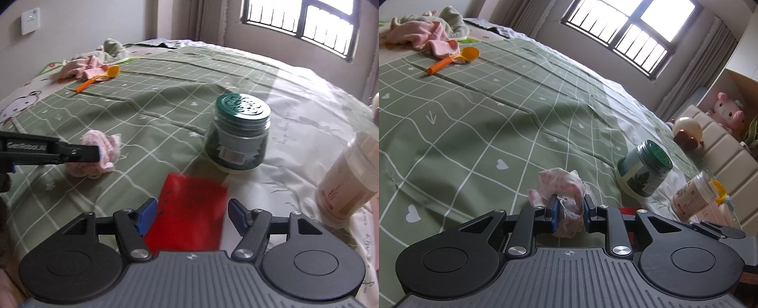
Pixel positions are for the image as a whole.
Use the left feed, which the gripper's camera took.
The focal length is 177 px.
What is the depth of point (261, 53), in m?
1.684
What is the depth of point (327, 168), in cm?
23.2
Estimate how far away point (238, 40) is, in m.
1.720
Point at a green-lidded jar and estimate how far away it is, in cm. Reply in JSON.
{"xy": [239, 140], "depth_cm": 18.6}
